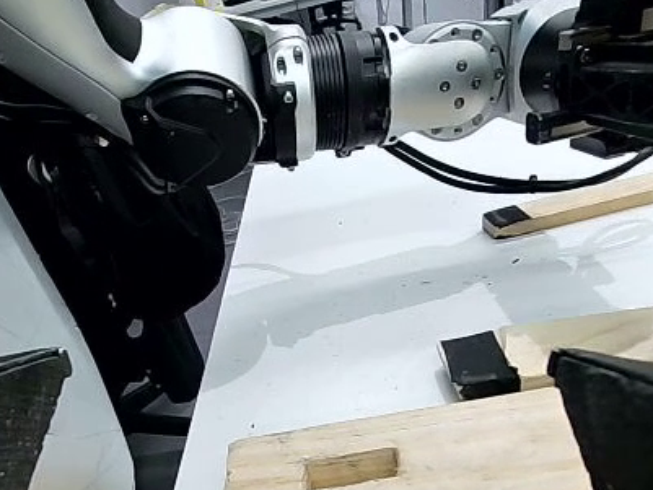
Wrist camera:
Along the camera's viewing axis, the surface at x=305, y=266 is 39 centimetres out.
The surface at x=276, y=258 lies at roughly 41 centimetres from the camera.
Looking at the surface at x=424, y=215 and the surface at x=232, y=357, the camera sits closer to the surface at x=232, y=357.
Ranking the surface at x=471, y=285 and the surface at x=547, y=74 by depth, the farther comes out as the surface at x=471, y=285.
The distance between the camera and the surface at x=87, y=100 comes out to 24 centimetres.
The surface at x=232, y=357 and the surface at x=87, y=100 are 16 centimetres apart.
